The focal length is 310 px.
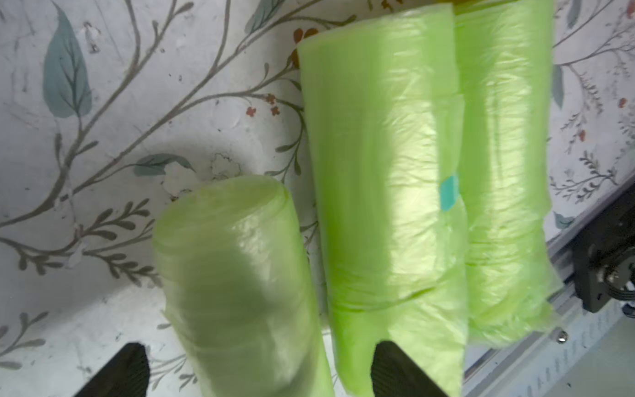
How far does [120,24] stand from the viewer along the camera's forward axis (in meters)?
0.09

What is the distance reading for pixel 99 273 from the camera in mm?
104

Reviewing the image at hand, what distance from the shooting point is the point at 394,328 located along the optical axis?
115 millimetres

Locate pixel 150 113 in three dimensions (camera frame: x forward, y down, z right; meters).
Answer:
(0.101, -0.029, -0.060)

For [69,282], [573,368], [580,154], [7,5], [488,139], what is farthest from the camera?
[573,368]

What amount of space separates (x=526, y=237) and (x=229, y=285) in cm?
12.1

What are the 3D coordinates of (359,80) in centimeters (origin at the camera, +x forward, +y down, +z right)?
(9.2, -3.3, 1.1)

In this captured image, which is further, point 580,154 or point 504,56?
point 580,154

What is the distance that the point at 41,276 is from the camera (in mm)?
96

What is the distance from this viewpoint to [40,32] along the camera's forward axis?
0.08m

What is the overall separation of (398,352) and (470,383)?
0.590ft

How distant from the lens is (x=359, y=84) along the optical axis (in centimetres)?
9.3

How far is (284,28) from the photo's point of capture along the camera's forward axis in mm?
119

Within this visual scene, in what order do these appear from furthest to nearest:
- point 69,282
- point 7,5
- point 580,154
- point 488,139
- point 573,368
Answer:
1. point 573,368
2. point 580,154
3. point 488,139
4. point 69,282
5. point 7,5

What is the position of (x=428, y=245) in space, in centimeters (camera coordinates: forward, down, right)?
(10.9, 1.4, 3.5)

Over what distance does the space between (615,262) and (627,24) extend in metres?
0.15

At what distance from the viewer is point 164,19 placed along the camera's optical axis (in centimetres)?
9.7

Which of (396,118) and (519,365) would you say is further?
(519,365)

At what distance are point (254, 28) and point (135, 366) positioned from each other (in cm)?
11.6

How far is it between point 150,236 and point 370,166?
0.08m

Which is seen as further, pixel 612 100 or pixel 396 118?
pixel 612 100

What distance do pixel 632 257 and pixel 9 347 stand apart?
1.208 feet

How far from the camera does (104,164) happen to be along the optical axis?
0.321 feet
